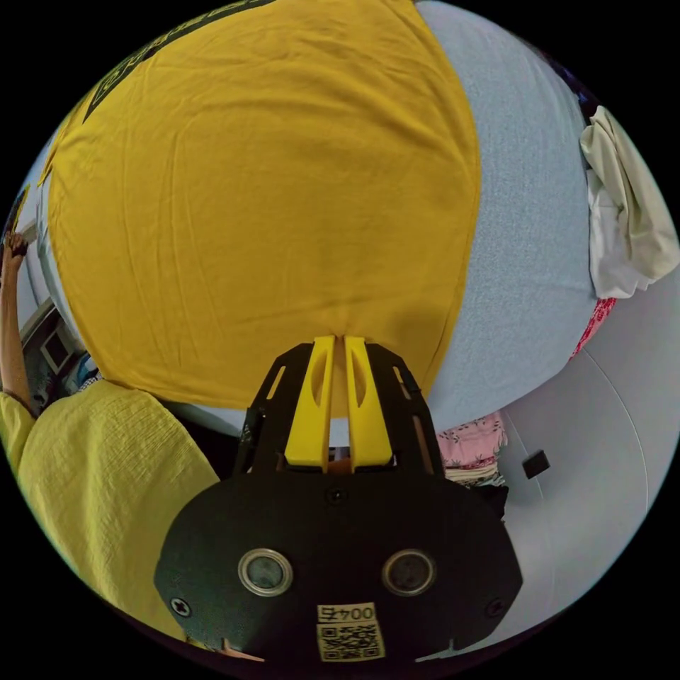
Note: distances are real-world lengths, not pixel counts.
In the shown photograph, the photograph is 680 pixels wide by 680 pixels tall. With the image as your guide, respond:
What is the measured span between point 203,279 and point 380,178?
159 millimetres

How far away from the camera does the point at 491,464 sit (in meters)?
0.641

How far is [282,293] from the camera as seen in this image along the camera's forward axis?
0.504 feet

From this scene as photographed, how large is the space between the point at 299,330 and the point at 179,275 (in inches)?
4.95

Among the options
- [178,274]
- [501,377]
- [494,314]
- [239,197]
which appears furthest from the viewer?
[501,377]

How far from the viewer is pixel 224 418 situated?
28.8 centimetres

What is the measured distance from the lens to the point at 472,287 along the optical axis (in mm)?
154

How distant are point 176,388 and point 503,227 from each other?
1.443 feet

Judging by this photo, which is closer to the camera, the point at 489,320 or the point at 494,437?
the point at 489,320

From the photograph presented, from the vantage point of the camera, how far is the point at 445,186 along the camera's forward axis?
3.92 inches

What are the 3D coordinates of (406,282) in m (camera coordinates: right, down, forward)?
(0.051, -0.050, 0.147)

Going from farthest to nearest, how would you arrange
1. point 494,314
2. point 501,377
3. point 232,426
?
1. point 232,426
2. point 501,377
3. point 494,314

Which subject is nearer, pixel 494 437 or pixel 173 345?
pixel 173 345

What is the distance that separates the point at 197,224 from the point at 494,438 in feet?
3.710

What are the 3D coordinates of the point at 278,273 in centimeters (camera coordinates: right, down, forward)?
(-4.9, -5.6, 14.3)

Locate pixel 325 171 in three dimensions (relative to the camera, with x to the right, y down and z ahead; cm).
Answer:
(-1.0, -11.2, 9.8)

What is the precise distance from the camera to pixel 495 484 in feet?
1.898

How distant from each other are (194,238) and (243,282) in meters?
0.058

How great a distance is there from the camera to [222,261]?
5.25 inches

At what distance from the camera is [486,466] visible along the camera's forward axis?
0.641 metres

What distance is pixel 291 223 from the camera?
120 mm

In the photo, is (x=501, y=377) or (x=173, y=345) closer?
(x=173, y=345)

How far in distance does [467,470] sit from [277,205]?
1026 mm
